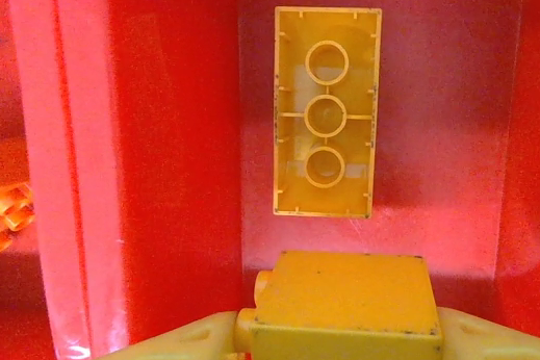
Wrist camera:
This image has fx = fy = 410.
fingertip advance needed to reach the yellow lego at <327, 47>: 5.8 cm.
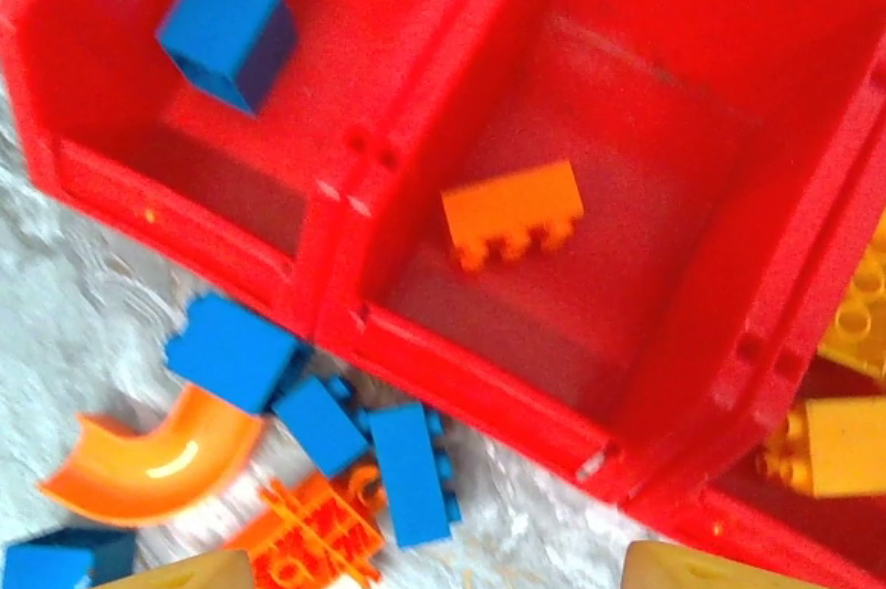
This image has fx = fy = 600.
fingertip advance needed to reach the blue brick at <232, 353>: 12.0 cm.
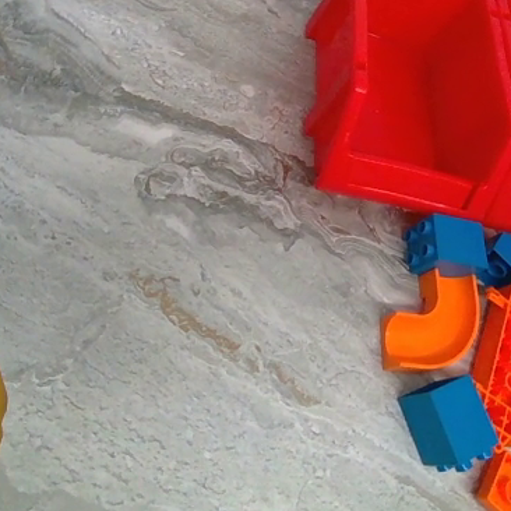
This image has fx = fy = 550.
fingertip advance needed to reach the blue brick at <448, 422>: 14.0 cm.
